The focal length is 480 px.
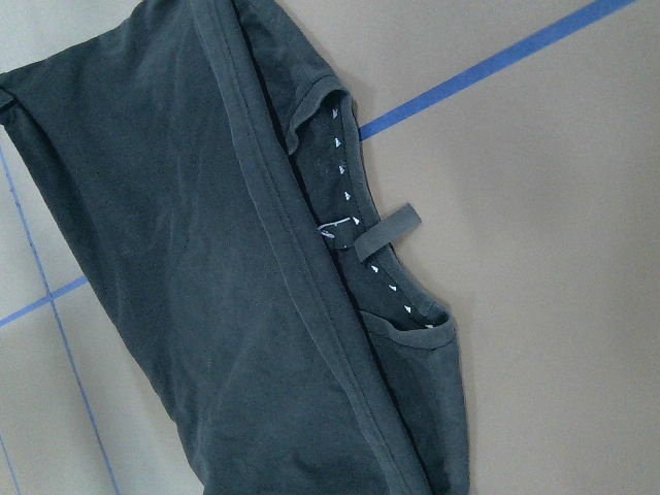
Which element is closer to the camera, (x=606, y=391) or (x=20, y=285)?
(x=606, y=391)

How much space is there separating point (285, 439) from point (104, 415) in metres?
0.34

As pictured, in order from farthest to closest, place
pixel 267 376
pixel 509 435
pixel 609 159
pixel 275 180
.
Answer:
pixel 267 376
pixel 275 180
pixel 509 435
pixel 609 159

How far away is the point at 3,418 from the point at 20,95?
0.63m

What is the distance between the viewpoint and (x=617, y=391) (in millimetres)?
280

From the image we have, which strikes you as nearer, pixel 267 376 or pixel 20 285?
pixel 267 376

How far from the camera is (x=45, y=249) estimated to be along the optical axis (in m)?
0.65

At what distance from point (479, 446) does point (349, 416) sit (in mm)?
102

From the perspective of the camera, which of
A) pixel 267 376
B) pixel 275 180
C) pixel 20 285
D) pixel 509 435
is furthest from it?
pixel 20 285

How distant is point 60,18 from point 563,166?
0.55 metres

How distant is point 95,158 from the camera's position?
50.8 cm

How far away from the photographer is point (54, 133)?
1.710 ft

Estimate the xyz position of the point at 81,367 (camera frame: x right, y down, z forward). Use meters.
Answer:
(-0.341, 0.167, 0.652)

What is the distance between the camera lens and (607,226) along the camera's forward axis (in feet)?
0.88

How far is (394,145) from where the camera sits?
332mm

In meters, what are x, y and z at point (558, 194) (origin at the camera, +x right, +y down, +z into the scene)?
(0.134, -0.030, 0.280)

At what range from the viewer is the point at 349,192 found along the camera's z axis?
354mm

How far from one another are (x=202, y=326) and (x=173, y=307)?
45 millimetres

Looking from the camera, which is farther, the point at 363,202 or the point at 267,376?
the point at 267,376

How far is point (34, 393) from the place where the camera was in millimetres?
757

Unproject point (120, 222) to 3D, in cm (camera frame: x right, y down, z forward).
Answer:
(-22.5, -2.5, 50.7)

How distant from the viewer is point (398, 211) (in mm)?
338

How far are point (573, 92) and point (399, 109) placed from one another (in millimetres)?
107
